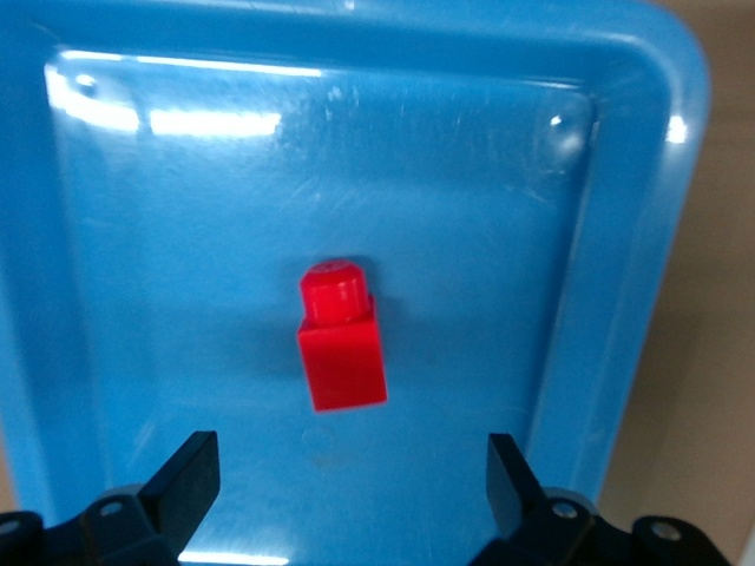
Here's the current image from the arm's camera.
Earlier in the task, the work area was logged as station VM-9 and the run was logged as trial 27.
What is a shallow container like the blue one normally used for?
It is normally used for holding or carrying things.
how much further forward from the fingertips to the red block @ <341, 360>
Answer in centimeters. Just the number.
2.5
Could you work out how far sideways the hand must move to line up with the red block @ <341, 360> (centimeters)? Just the number. Count right as positive.
-0.6
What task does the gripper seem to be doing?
Probably picking up or placing an object.
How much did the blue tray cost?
Can't tell from the photo.
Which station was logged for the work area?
The work area was logged as station VM-9.
